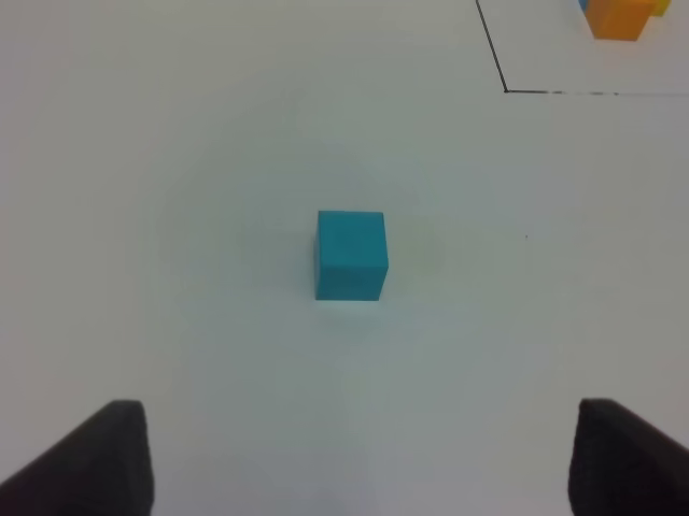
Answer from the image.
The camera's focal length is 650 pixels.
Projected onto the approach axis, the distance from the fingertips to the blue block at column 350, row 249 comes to 24.1 cm.
